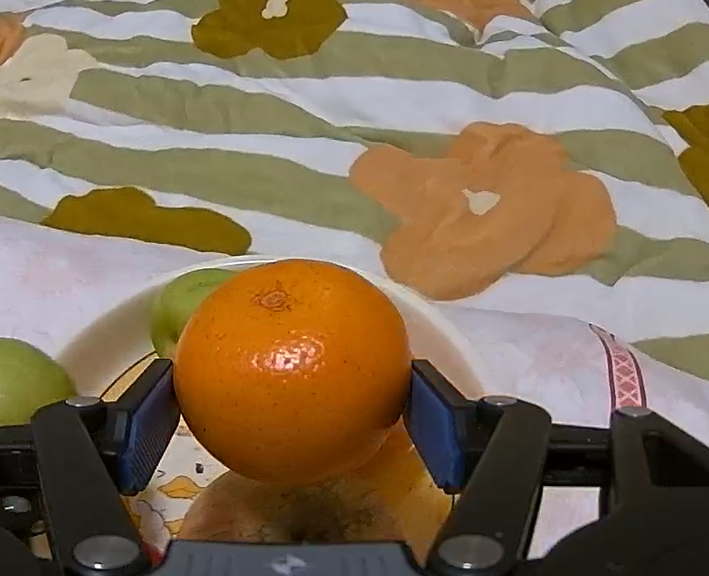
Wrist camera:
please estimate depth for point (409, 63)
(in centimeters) 73.2 cm.
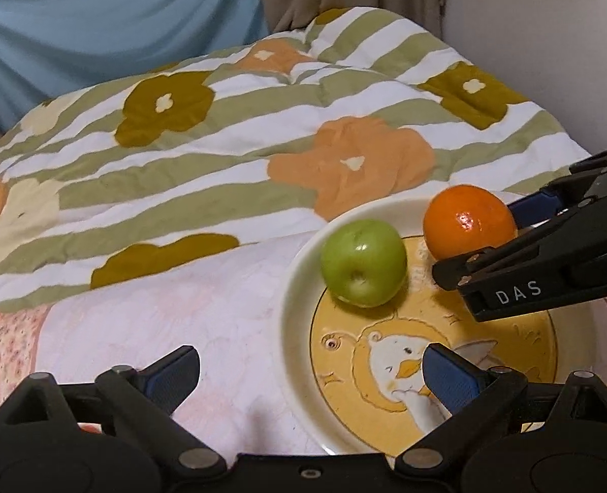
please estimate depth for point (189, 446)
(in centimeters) 6.4 cm.
